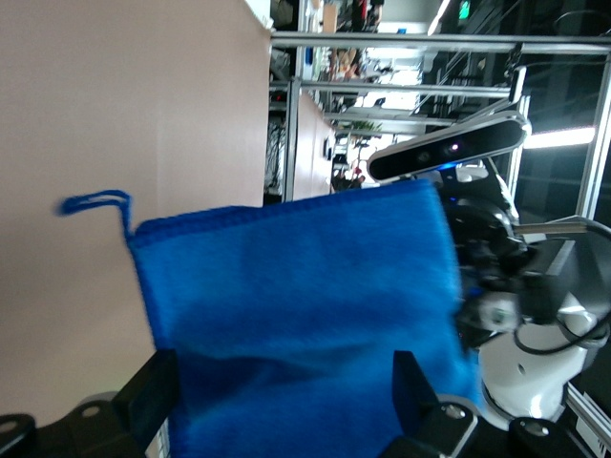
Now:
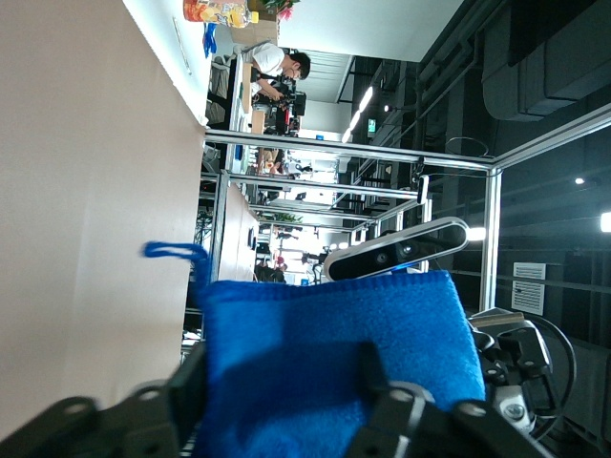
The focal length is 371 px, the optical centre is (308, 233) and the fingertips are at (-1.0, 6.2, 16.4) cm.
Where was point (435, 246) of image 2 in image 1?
[487, 144]
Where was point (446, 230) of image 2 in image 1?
[499, 126]
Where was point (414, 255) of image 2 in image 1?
[461, 153]
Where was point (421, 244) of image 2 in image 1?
[469, 142]
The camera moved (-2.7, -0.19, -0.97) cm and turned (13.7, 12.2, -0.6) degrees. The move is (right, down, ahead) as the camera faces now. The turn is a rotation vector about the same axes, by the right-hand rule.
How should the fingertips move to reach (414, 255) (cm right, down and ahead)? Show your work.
Same point in image 1: (461, 153)
Lens distortion: small
Without the rotation = (461, 153) rotated by (-13.7, -12.2, 0.6) degrees = (373, 246)
Shift in x = 373 - 414 = -41 px
Pixels from centre = 373 - 308 = 65 px
Depth = (focal length · move right - pixels from centre · move ahead) / shift = (371 · (-2.7) - 65 · (-0.97)) / (-41) = (-1001.7 - (-63.05)) / (-41) = -938.65 / (-41) = 22.9 cm
Right of the camera = (x - centre x) · depth / focal length = (414 - 308) · 22.9 / 371 = 6.5 cm
Down from the camera = (y - centre y) · depth / focal length = (255 - 233) · 22.9 / 371 = 1.4 cm
From the fingertips = (right, down, depth) - fingertips = (6.5, 1.4, 22.9) - (-1.0, 6.2, 16.4) = (7.5, -4.8, 6.5) cm
Would closing now pinch that exact spot? no
